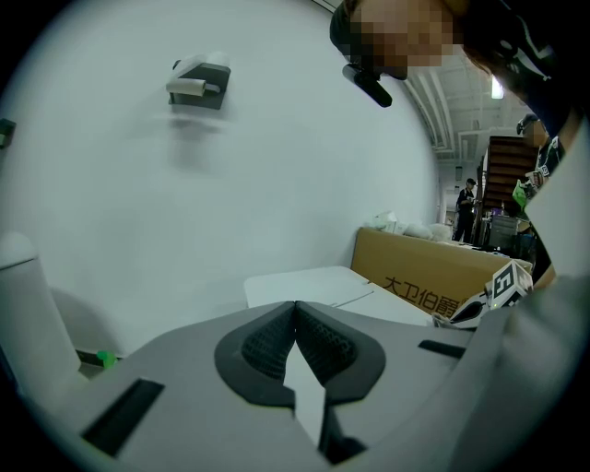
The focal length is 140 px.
### how far away is pixel [406, 169] from the camera in this shot
(A) 0.518 metres
(B) 0.951 metres
(B) 0.951 metres

### What's the distance between pixel [406, 169] and pixel [420, 273]?
(A) 0.990 metres
(B) 2.050 metres
(A) 0.990 metres

### Compute the depth of pixel [174, 267] in camera coordinates.
(A) 0.358 metres
(B) 0.900 metres
(C) 0.568 metres
(D) 0.226 metres
(A) 0.358 metres

### From the camera, how far is pixel [284, 204]?
(A) 0.507 metres
(B) 0.982 metres
(A) 0.507 metres

### pixel [420, 273] further than 0.2 metres from cam
(A) Yes
(B) No
(A) Yes

